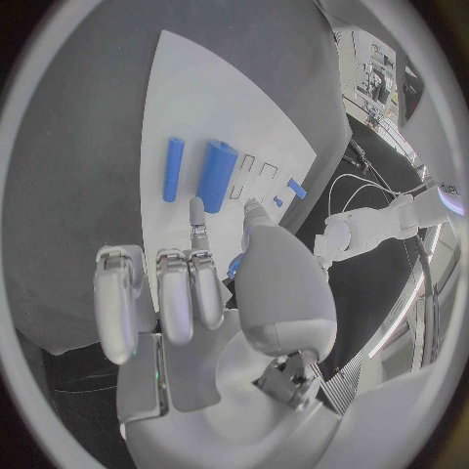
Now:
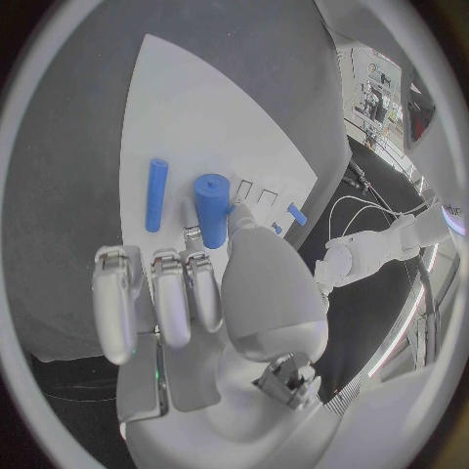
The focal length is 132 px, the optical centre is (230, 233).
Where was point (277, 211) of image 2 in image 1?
[278, 185]
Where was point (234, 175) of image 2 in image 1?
[239, 149]
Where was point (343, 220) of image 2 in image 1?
[343, 197]
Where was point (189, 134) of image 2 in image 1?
[201, 115]
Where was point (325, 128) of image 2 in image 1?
[324, 107]
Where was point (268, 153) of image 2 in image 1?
[269, 131]
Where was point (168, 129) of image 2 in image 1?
[184, 111]
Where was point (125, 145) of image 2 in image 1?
[147, 125]
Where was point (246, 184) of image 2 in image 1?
[250, 158]
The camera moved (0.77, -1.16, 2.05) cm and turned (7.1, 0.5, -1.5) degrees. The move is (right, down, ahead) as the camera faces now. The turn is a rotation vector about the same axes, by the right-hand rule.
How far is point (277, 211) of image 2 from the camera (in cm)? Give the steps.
In image 1: (278, 185)
Lens distortion: too large to triangulate
Estimated depth ≈ 25.6 cm
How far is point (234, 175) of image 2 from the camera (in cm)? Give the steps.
In image 1: (239, 149)
Lens distortion: too large to triangulate
Estimated depth ≈ 14.5 cm
